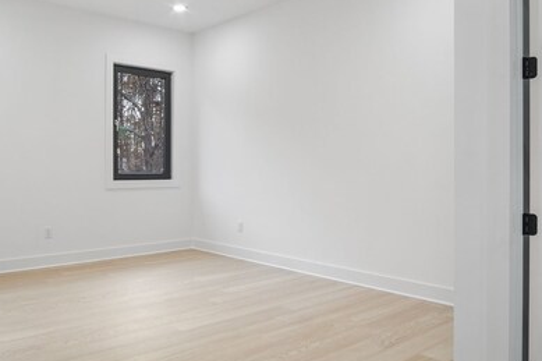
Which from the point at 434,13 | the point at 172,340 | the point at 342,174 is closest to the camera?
the point at 172,340

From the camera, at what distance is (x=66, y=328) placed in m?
3.26

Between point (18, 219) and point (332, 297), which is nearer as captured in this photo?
point (332, 297)

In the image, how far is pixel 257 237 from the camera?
5495 mm

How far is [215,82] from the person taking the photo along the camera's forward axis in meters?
6.04

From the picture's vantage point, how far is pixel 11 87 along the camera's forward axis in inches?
194

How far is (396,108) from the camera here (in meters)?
4.13

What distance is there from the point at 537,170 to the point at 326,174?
288 cm

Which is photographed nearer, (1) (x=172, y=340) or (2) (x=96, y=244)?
(1) (x=172, y=340)

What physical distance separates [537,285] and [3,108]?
4.87 metres

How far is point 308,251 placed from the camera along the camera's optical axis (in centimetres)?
490

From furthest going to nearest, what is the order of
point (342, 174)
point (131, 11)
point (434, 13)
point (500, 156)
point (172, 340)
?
point (131, 11), point (342, 174), point (434, 13), point (172, 340), point (500, 156)

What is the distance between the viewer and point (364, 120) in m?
4.37

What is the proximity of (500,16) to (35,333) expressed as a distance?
10.4ft

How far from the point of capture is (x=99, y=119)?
18.3ft

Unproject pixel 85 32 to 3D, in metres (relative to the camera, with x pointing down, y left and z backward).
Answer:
(-1.64, 2.06, -5.43)

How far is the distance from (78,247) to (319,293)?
284 cm

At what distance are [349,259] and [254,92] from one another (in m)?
2.17

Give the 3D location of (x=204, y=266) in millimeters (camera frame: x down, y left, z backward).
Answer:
(916, 710, -5204)

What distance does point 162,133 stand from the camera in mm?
6268

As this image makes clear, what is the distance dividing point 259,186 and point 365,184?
4.76 feet

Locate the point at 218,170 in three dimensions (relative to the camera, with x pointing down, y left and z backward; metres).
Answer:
(-0.12, 0.65, -6.03)

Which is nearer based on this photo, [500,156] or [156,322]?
[500,156]
